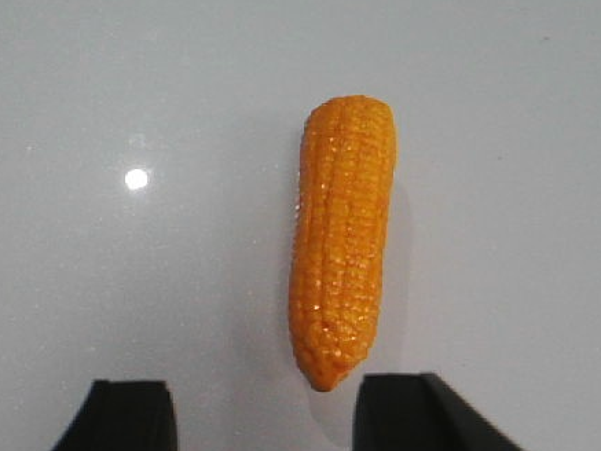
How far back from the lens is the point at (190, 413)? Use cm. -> 28.9
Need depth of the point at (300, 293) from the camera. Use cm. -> 28.0
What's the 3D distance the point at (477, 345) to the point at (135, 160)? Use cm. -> 19.0
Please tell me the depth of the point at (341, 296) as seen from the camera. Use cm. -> 27.6
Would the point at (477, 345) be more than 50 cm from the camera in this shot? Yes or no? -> no
